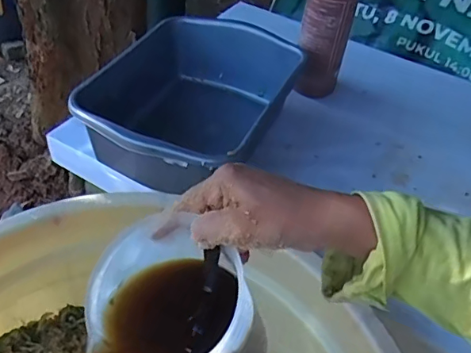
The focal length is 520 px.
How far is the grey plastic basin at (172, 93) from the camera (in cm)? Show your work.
Opposite edges: (106, 166), (273, 36)
Real span ~ 31.7 cm
Span in pixels = sqrt((273 - 106)**2 + (166 - 36)**2) = 212 px
Depth = focal length * real span / span in pixels = 520 * 31.7 / 212 = 77.8 cm
